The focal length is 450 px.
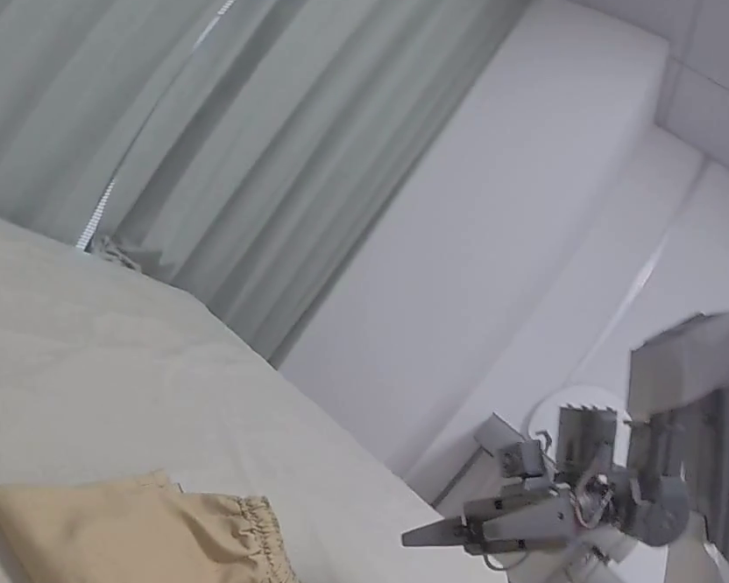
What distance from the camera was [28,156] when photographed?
983 millimetres

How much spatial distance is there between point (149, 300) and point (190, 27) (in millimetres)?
790

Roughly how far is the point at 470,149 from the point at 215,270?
1454mm

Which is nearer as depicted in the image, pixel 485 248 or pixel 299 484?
pixel 299 484

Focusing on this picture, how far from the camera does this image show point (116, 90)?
110.6 cm

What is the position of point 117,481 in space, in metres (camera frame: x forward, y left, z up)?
(0.332, 0.213, -0.162)

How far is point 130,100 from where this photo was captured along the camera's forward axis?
1154 mm

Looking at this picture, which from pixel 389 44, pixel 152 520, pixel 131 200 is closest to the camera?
pixel 152 520

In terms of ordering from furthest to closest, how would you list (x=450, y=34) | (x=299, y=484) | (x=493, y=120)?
1. (x=493, y=120)
2. (x=450, y=34)
3. (x=299, y=484)

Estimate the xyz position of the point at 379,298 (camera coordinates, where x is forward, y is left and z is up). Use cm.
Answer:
(233.8, -7.6, -3.0)

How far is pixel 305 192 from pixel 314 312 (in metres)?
0.691

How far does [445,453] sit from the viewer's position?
2495mm

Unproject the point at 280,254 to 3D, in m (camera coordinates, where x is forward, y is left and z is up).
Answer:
(1.977, 0.351, 0.166)

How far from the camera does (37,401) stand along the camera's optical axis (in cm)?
37.4

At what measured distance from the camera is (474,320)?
88.18 inches

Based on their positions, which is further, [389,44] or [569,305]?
[569,305]

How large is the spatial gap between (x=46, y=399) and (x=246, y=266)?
1500 mm

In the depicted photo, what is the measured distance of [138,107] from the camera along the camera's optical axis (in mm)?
1185

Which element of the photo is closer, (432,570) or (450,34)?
(432,570)

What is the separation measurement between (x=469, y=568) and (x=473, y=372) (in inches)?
60.42

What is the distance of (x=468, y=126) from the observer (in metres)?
2.480

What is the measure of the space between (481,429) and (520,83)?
183.9cm

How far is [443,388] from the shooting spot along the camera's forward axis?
7.485 ft
